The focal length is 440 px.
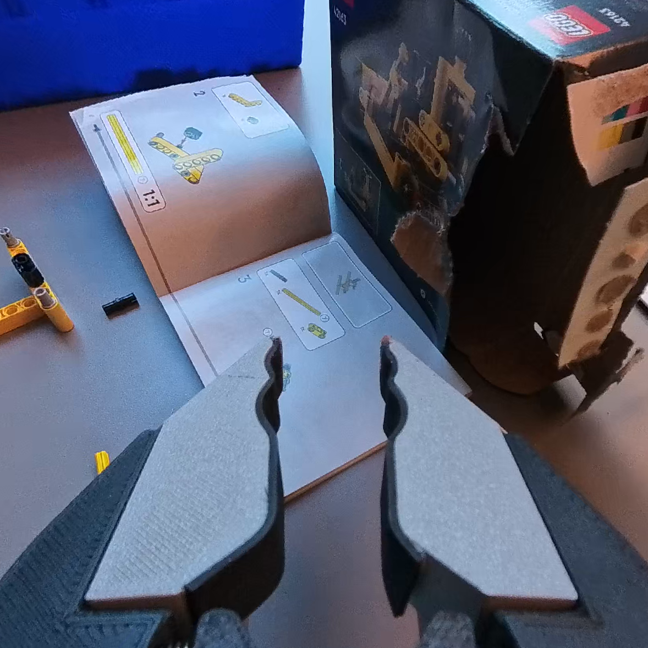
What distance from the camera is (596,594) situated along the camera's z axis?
58 mm

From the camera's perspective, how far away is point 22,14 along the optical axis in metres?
0.298

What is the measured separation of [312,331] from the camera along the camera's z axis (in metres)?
0.213

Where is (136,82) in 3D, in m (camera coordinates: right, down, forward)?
(-0.135, -0.169, 0.354)

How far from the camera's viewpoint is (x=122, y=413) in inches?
7.38

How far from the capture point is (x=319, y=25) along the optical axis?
17.14 inches

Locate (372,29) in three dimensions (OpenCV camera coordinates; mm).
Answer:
(20, -112, 191)

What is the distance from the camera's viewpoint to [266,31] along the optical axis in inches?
13.98

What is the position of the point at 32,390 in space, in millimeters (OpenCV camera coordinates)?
(-126, 31, 194)

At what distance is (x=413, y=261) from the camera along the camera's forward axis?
16.7 cm

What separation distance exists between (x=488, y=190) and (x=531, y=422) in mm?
98

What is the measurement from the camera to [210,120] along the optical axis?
251 mm

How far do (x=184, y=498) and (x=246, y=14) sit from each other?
14.18 inches

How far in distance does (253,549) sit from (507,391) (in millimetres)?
161

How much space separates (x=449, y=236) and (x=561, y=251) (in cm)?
4.8

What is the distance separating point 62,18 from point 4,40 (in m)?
0.038

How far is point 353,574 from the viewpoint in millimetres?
147
